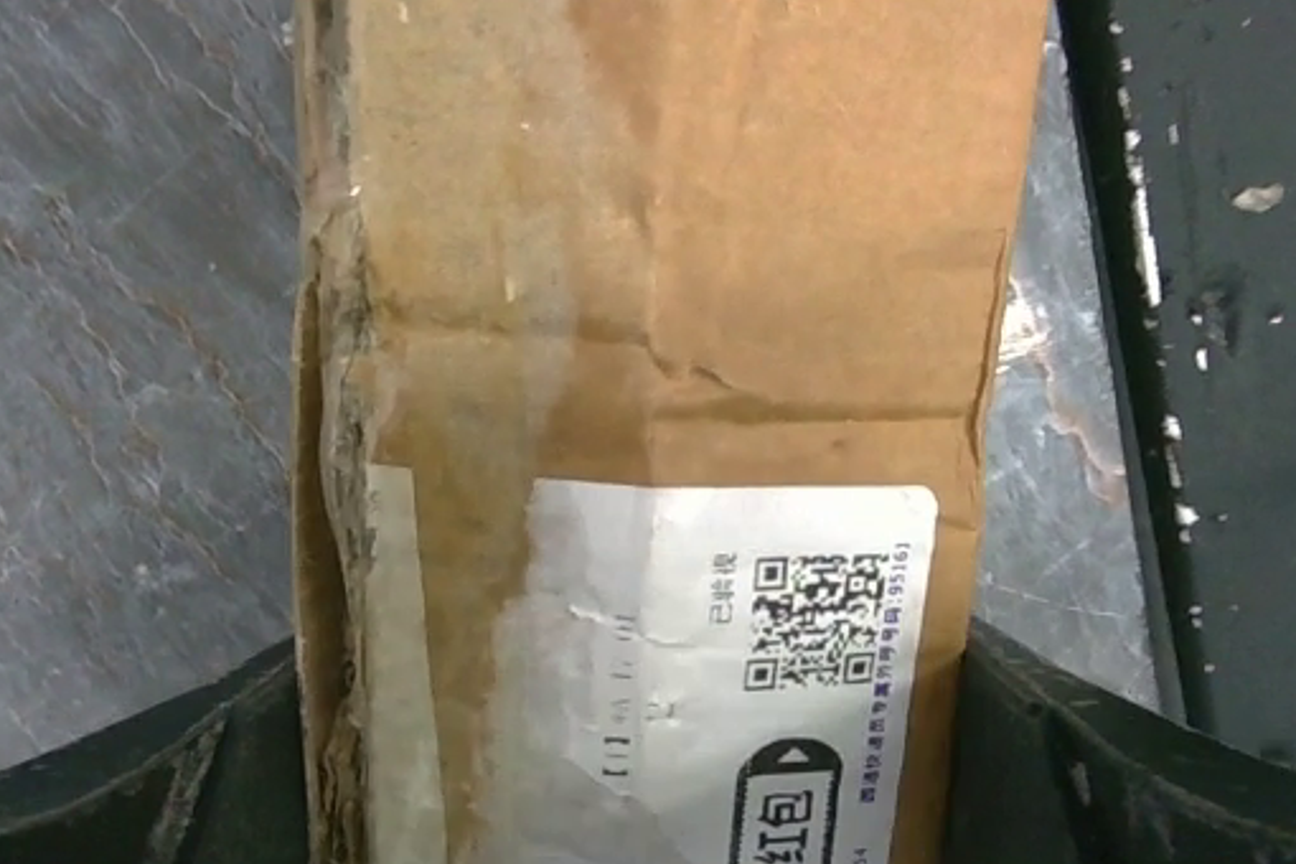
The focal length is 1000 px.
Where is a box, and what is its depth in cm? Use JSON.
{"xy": [667, 153], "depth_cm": 9.6}
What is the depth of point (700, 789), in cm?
11.2
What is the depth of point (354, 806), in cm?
11.2
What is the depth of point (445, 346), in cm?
9.9
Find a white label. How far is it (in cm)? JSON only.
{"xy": [705, 644], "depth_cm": 10.8}
